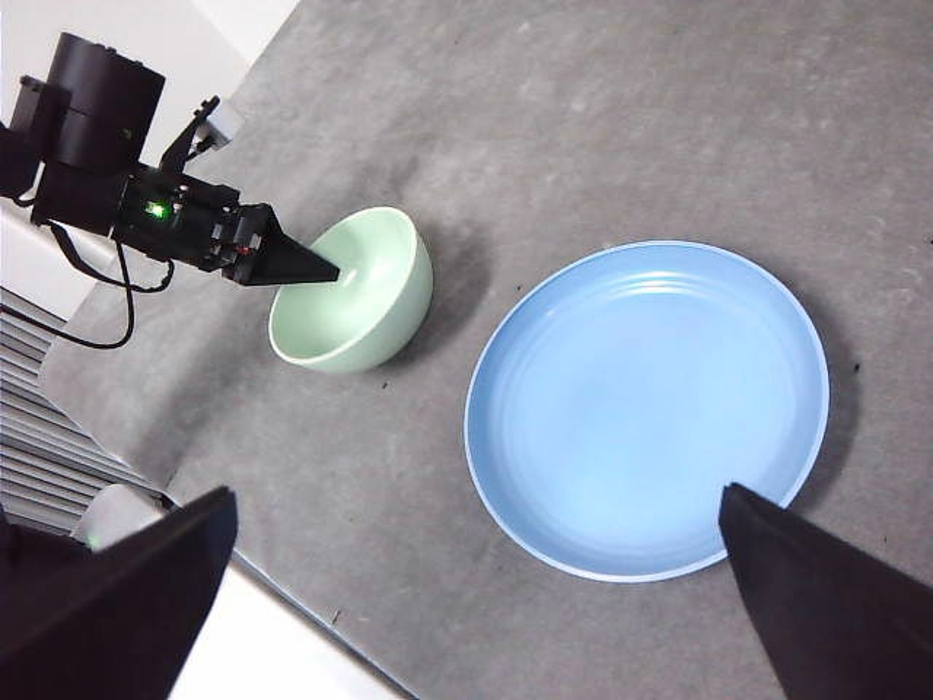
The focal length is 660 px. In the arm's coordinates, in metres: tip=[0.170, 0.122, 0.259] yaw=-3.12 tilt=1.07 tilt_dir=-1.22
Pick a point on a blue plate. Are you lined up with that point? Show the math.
Blue plate: at (649, 410)
Where the gripper would land, going straight down: (746, 685)
Offset right in the image ~ -0.019 m
Offset up in the image ~ 0.137 m
Image right, in the arm's axes = (cos(yaw), sin(yaw)) = (cos(-3.12), sin(-3.12)) = (-1.000, -0.022)
Image up, in the arm's axes = (-sin(yaw), cos(yaw)) = (0.022, -1.000)
Move = offset right * image right + offset up * image up = -0.019 * (-1.000, -0.022) + 0.137 * (0.022, -1.000) = (0.022, -0.137) m
Goal = tip + move = (0.170, 0.122) + (0.022, -0.137) = (0.192, -0.015) m
Distance to move = sqrt(0.022**2 + (-0.137)**2) = 0.139 m
Lined up (within 0.02 m)? 0.139 >= 0.02, so no
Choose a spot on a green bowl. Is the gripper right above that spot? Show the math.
Green bowl: at (357, 292)
Where the gripper would land, going straight down: (746, 685)
Offset right in the image ~ -0.228 m
Offset up in the image ~ 0.290 m
Image right, in the arm's axes = (cos(yaw), sin(yaw)) = (cos(-3.12), sin(-3.12)) = (-1.000, -0.022)
Image up, in the arm's axes = (-sin(yaw), cos(yaw)) = (0.022, -1.000)
Move = offset right * image right + offset up * image up = -0.228 * (-1.000, -0.022) + 0.290 * (0.022, -1.000) = (0.234, -0.285) m
Goal = tip + move = (0.170, 0.122) + (0.234, -0.285) = (0.404, -0.163) m
Distance to move = sqrt(0.234**2 + (-0.285)**2) = 0.369 m
Lined up (within 0.02 m)? 0.369 >= 0.02, so no
